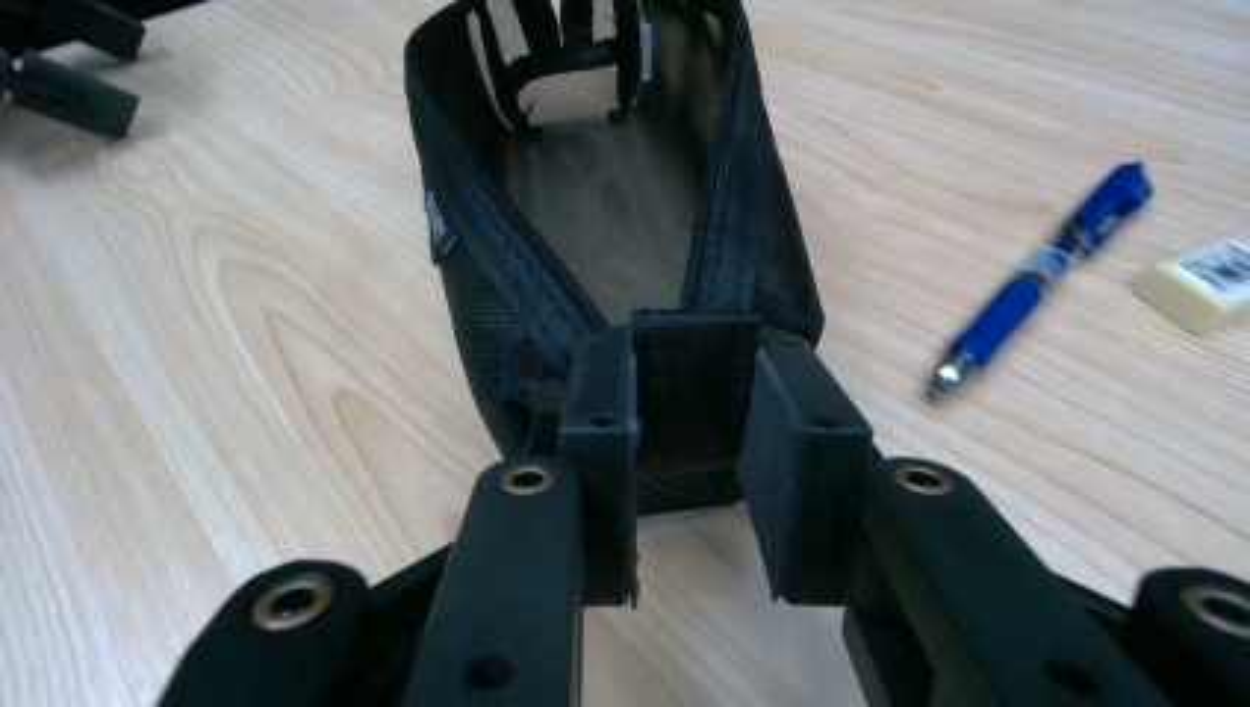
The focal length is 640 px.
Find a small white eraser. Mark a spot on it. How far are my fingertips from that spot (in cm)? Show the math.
Where the fingertips would meet: pixel (674, 390), depth ≈ 11.2 cm
Small white eraser: pixel (1195, 287), depth ≈ 18.5 cm
Ahead = object depth − fingertip depth = 18.5 − 11.2 = 7.3 cm
Right of the fingertips ≈ 15.7 cm
Down from the fingertips ≈ -2.6 cm
Straight-line distance = √(ahead² + right² + down²) = √(7.3² + 15.7² + (-2.6)²) = 17.5 cm
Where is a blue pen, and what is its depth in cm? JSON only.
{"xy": [1121, 192], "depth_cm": 22.0}
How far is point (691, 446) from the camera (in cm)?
9.9
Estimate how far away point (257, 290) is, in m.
0.223
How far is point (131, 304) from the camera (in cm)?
22.2
